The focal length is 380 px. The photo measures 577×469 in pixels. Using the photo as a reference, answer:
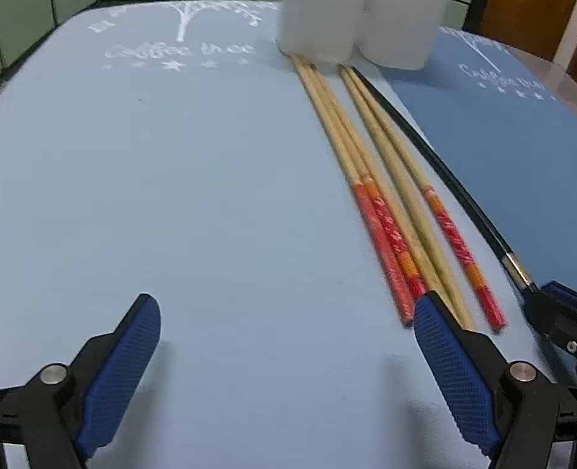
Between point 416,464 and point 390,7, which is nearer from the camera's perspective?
point 416,464

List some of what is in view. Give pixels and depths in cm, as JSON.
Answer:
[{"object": "pale-blue counter", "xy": [104, 206], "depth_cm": 17.1}, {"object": "wooden chopsticks", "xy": [367, 176], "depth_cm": 19.9}]

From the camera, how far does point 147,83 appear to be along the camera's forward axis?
24.4 cm

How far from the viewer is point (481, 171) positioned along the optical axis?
0.223 meters

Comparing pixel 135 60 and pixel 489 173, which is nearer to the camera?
pixel 489 173

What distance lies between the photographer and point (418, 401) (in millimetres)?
128

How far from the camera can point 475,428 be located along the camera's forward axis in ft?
0.230

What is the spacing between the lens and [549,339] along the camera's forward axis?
13.7 cm

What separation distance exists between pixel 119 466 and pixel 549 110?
1.454 feet

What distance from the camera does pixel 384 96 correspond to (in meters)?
0.261

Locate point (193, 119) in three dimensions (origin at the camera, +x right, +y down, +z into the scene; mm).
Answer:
(-60, -71, 222)

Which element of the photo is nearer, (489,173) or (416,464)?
(416,464)

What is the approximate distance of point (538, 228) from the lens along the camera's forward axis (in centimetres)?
19.5

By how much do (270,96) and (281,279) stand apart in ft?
0.474

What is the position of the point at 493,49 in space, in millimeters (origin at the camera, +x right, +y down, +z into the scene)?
(271, -234, 394)

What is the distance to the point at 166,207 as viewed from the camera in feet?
0.575

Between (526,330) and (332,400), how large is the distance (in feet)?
0.333

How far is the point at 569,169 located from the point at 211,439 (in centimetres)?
31.5
